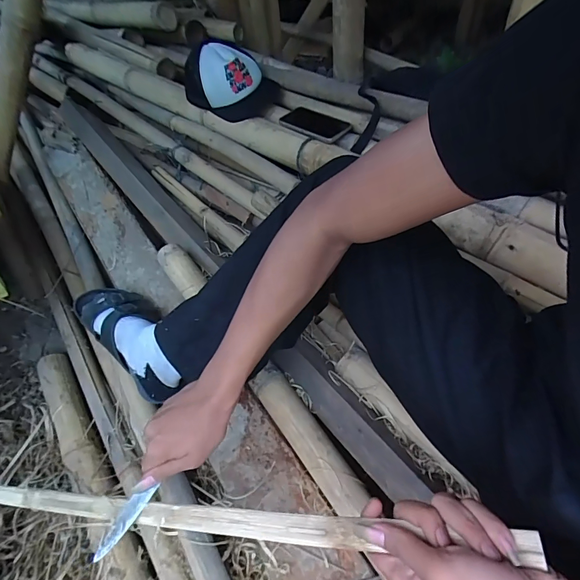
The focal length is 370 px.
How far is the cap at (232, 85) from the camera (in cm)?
93.2
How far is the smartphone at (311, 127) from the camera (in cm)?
83.2
